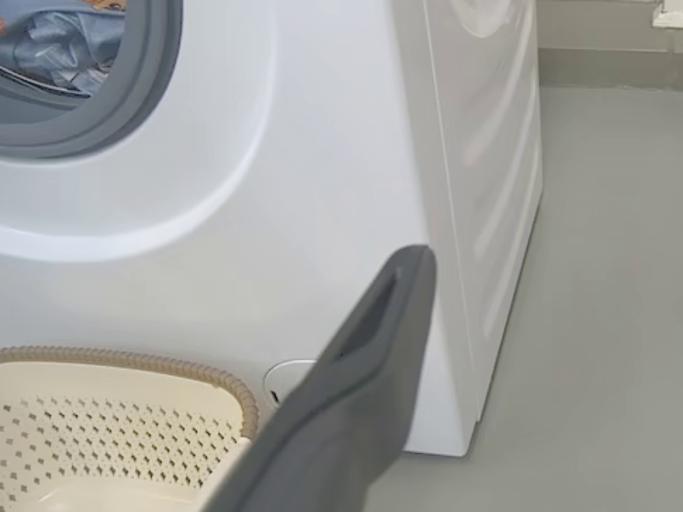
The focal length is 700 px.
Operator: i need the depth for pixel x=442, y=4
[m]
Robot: The depth is 0.461 meters.
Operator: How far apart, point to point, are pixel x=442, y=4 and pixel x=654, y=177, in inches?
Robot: Roughly 24.0 inches in a straight line.
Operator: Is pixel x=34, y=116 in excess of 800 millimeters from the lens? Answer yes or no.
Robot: no
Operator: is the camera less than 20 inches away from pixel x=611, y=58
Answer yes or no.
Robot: no
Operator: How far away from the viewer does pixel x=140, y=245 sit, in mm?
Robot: Somewhere near 584 millimeters.
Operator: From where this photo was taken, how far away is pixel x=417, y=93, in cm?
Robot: Depth: 42.8 centimeters.
